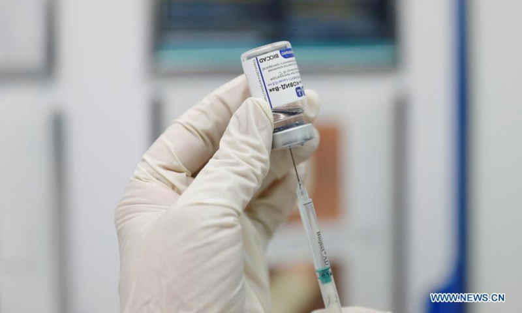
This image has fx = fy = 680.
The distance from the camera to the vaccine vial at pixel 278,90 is 21 cm.
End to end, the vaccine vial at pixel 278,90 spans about 3 cm.
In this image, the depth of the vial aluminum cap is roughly 22 cm.
